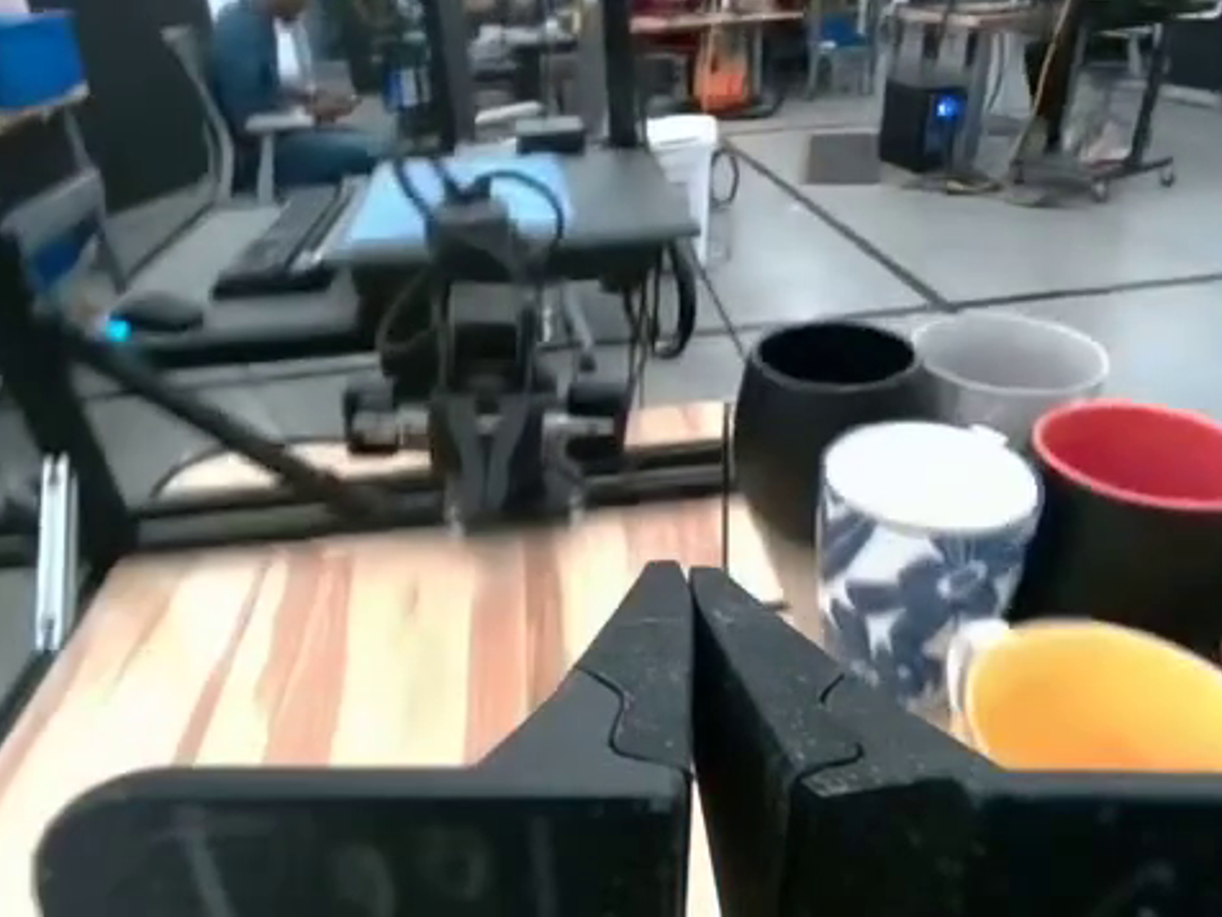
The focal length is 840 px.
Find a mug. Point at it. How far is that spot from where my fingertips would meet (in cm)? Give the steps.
Where the fingertips would meet: pixel (689, 603), depth ~ 10.9 cm
Mug: pixel (925, 484), depth ~ 33.8 cm
Ahead = object depth - fingertip depth = 33.8 - 10.9 = 22.9 cm
Right of the fingertips ~ 11.8 cm
Down from the fingertips ~ -0.9 cm
Straight-line distance = sqrt(ahead**2 + right**2 + down**2) = sqrt(22.9**2 + 11.8**2 + (-0.9)**2) = 25.8 cm
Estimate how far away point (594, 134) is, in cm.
155.6
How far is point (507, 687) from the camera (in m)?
0.60
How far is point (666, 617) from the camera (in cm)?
8.7
